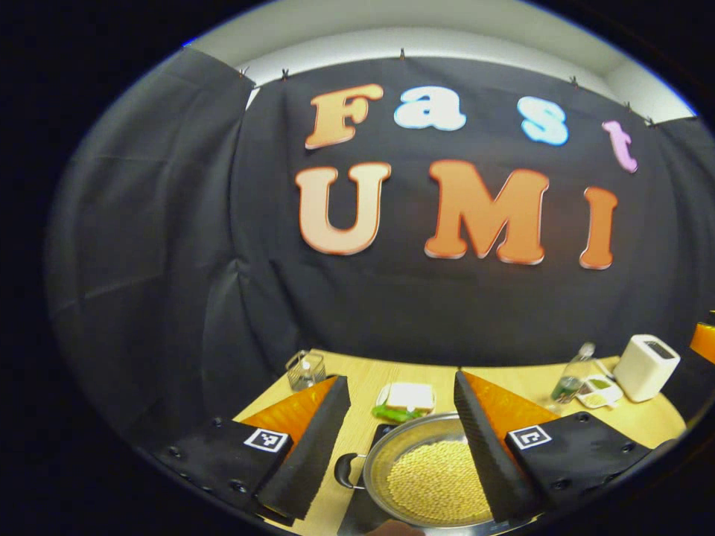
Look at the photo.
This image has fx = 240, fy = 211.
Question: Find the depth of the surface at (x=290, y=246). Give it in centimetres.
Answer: 76.7cm

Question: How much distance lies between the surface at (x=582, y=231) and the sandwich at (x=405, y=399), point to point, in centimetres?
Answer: 71.1cm

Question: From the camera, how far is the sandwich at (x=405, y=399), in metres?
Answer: 0.454m

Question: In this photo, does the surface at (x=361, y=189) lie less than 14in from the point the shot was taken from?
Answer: no

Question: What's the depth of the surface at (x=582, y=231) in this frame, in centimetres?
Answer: 44.9cm

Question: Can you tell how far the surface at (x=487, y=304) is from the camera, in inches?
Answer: 23.9in

